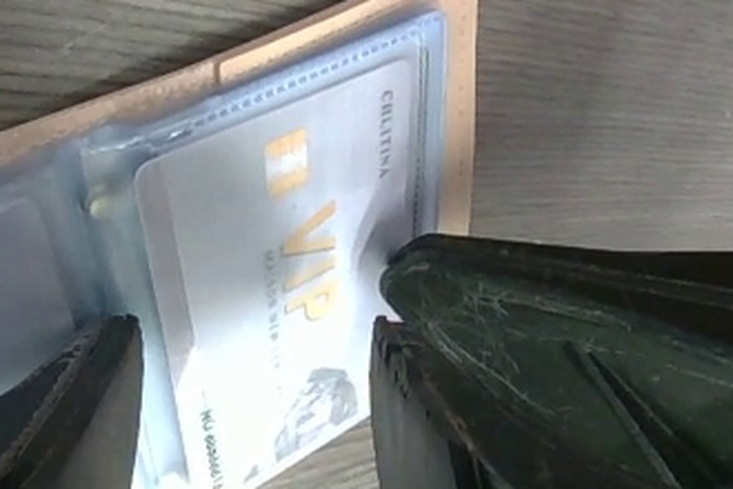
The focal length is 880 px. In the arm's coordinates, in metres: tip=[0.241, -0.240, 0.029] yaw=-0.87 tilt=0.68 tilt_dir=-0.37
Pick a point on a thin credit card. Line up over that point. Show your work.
Thin credit card: at (276, 218)
Where the gripper would land: (221, 308)
Gap right in the image ≈ 0.011 m
Gap up in the image ≈ 0.014 m
Image right, in the arm's axes = (cos(yaw), sin(yaw)) = (cos(-0.87), sin(-0.87)) = (0.645, -0.764)
Image up, in the arm's axes = (-sin(yaw), cos(yaw)) = (0.764, 0.645)
Move = gap right × image right + gap up × image up = 0.011 × (0.645, -0.764) + 0.014 × (0.764, 0.645) = (0.018, 0.001) m
New position = tip + move = (0.241, -0.240) + (0.018, 0.001) = (0.259, -0.239) m
Distance to move = √(0.018² + 0.001²) = 0.018 m
Lined up before moving (within 0.02 m)? 0.018 < 0.02, so yes
